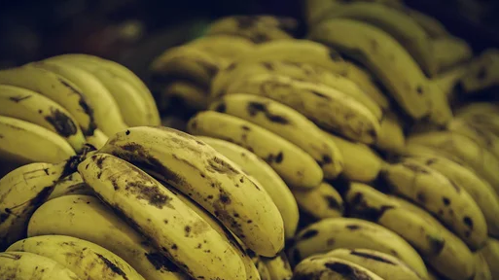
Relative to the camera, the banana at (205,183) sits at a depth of 48.7 cm.
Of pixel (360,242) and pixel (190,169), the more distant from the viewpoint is pixel (360,242).
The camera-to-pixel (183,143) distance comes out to 49.7 cm.
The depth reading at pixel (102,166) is 48.7 cm.
